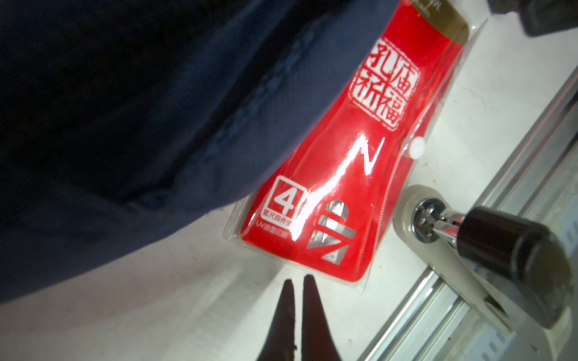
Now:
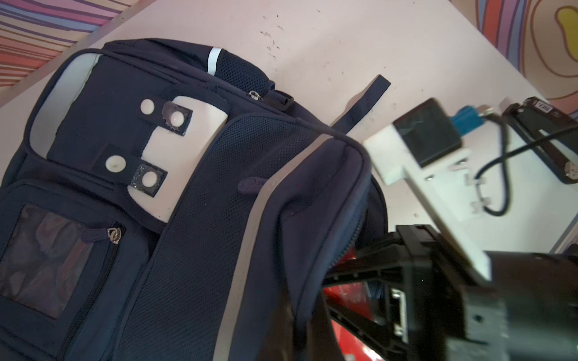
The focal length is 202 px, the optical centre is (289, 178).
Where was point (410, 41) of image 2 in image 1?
out of view
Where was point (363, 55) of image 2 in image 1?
out of view
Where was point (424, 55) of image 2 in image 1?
out of view
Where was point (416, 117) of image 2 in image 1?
moved
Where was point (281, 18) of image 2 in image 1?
out of view
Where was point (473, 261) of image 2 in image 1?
moved
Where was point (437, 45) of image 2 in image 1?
out of view
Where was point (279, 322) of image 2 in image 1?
on the gripper
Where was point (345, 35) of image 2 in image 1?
out of view
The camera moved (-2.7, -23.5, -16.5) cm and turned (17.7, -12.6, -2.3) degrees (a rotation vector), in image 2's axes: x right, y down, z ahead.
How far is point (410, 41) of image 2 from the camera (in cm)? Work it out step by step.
Match in image 1: out of view, so can't triangulate
Depth: about 34.7 cm
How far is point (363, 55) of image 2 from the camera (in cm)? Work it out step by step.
Match in image 1: out of view, so can't triangulate
Depth: about 33.8 cm
